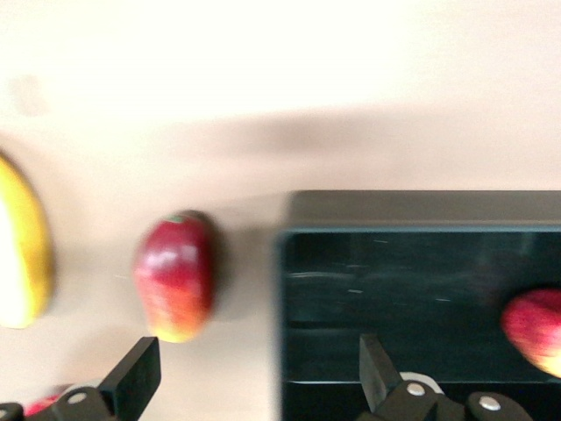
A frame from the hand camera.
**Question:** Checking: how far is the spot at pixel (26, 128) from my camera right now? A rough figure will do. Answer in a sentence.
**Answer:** The camera is separated from the spot at pixel (26, 128) by 28 centimetres.

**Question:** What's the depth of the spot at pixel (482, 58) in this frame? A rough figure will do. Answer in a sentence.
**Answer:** From the lens, the spot at pixel (482, 58) is about 26 centimetres away.

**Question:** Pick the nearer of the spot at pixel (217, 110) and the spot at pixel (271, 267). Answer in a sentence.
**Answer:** Of the spot at pixel (217, 110) and the spot at pixel (271, 267), nearest the camera position is the spot at pixel (217, 110).

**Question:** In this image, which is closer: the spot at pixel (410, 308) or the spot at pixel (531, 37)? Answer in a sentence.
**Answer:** Between the spot at pixel (410, 308) and the spot at pixel (531, 37), the lens is nearest to the spot at pixel (531, 37).

